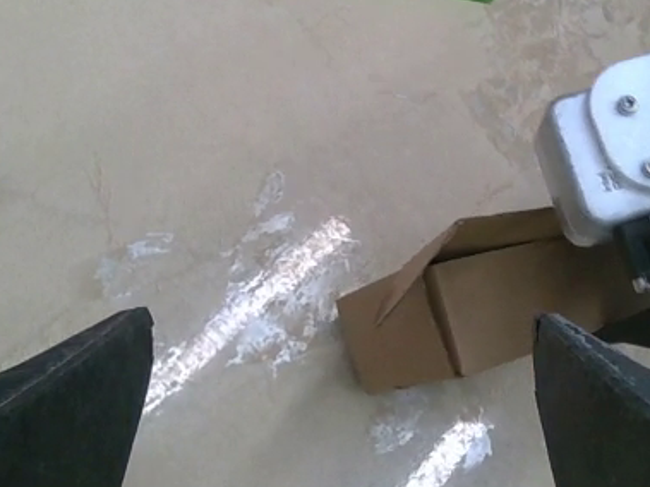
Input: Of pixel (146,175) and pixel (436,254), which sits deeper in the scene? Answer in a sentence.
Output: Pixel (146,175) is more distant.
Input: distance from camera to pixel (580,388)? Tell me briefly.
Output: About 4.4 inches.
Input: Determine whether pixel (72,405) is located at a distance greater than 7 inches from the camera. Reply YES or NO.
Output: NO
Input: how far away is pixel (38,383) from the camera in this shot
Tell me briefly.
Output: Approximately 4.1 inches.
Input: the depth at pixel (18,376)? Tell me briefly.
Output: 4.2 inches or so.
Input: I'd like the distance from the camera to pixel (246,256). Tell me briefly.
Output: Around 14.9 inches.
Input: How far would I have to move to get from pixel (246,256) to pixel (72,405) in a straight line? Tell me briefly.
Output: ~10.5 inches
